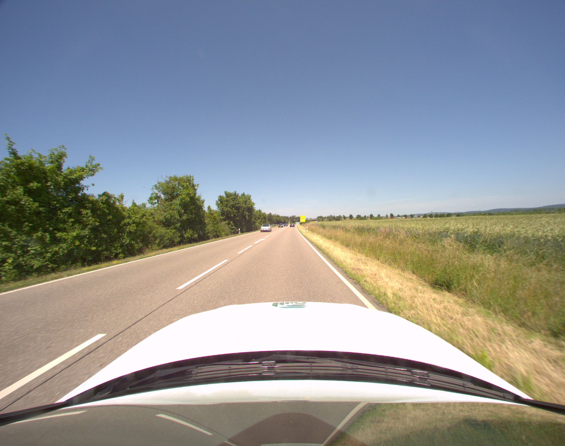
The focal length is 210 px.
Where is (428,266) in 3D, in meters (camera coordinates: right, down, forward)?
(4.29, 1.32, 6.39)

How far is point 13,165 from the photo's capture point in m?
7.23

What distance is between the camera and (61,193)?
873 cm

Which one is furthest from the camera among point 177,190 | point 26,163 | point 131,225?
point 177,190

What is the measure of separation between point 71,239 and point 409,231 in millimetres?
15383

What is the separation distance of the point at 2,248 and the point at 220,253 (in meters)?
7.16

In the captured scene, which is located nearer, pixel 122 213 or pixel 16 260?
pixel 16 260

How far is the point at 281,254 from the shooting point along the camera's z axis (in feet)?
33.4

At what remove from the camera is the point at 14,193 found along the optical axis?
7.05 metres

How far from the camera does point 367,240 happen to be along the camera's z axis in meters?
12.1

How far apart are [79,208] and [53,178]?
5.15ft

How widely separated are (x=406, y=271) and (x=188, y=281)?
22.4 ft

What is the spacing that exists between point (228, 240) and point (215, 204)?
57.6 feet

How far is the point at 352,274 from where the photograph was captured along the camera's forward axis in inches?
233

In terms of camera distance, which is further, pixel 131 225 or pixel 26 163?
pixel 131 225

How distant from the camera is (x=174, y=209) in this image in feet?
54.4

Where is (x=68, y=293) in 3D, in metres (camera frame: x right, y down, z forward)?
(-4.88, 1.59, 4.74)

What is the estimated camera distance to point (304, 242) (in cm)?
1637

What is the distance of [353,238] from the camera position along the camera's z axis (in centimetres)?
1476

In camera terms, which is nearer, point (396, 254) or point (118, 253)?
point (396, 254)

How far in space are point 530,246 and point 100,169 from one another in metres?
16.3

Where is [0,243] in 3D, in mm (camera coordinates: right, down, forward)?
(-9064, 688, 6704)

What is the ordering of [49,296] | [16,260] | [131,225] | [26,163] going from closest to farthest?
[49,296] < [16,260] < [26,163] < [131,225]
